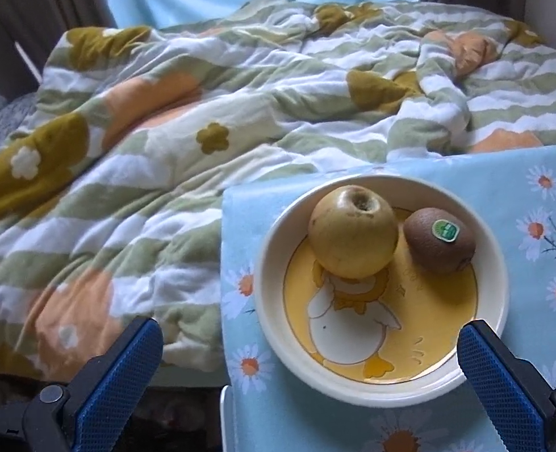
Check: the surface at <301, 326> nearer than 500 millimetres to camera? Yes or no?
Yes
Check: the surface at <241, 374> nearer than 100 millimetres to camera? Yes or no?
No
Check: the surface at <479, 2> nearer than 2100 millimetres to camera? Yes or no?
Yes
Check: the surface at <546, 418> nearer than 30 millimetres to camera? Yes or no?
No
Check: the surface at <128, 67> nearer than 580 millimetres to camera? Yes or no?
No
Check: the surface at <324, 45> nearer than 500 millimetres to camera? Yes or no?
No
